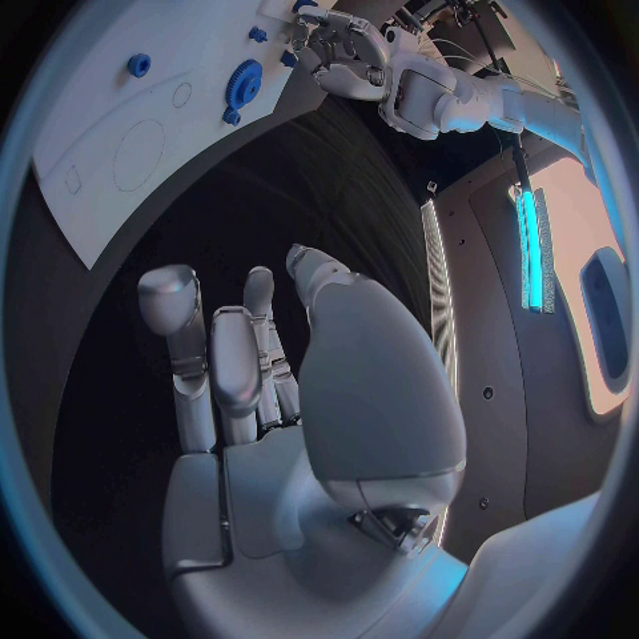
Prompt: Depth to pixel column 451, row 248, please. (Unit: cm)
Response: approximately 165.7 centimetres

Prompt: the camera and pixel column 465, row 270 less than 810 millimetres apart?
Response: nope

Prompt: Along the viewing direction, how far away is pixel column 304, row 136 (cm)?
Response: approximately 91.6 centimetres

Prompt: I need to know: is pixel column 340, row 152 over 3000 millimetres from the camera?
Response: nope

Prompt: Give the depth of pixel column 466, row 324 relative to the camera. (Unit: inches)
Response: approximately 47.8 inches

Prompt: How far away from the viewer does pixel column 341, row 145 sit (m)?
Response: approximately 1.193 metres

